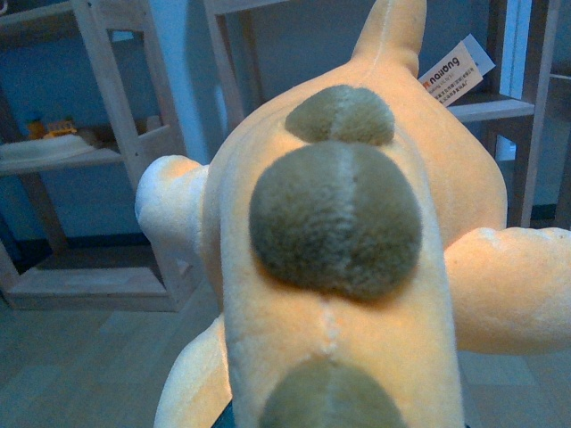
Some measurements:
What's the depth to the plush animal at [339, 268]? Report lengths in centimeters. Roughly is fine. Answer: About 5 cm
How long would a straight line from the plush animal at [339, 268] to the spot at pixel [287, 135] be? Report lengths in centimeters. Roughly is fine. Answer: About 3 cm
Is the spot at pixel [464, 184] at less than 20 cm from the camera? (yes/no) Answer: Yes
